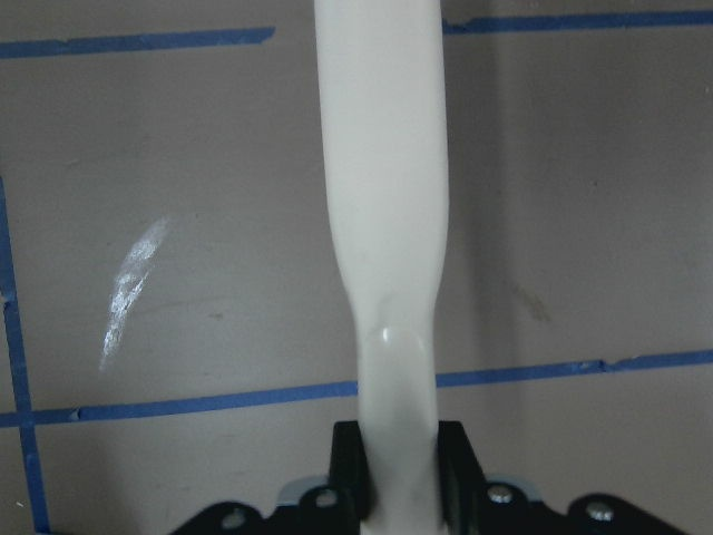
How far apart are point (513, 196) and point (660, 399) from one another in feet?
0.58

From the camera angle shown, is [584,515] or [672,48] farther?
[672,48]

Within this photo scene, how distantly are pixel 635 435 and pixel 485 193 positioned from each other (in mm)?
200

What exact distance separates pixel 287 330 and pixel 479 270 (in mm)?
134

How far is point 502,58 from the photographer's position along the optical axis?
1.109 ft

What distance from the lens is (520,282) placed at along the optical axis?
0.35 m

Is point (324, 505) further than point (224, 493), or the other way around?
point (224, 493)

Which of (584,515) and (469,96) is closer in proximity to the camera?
(584,515)

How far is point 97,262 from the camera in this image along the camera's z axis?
33.4cm

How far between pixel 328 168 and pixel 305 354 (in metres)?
0.20

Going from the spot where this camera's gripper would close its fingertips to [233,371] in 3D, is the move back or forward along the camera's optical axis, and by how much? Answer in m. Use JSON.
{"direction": "forward", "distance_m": 0.184}

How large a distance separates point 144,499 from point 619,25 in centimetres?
44.8

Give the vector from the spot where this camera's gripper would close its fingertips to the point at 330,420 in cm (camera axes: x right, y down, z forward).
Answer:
(-3.1, 4.6, 18.9)

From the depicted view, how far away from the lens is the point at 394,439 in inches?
5.71

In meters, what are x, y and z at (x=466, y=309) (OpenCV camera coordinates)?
(0.072, 0.028, 0.348)

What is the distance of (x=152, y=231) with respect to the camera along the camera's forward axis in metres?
0.34

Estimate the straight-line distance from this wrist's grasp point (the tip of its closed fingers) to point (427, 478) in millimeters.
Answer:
16

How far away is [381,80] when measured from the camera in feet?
0.54

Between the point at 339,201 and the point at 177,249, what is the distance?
20.1cm

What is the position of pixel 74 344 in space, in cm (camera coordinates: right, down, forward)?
(-18.6, 5.0, 33.7)

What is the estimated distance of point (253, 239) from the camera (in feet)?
1.11

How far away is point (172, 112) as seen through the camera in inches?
12.98

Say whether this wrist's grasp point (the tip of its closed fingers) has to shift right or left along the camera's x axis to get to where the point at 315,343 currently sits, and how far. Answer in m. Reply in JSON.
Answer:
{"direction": "left", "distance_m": 0.040}

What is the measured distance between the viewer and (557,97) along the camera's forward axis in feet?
1.12

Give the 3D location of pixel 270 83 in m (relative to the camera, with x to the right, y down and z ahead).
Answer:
(-0.057, -0.118, 0.332)
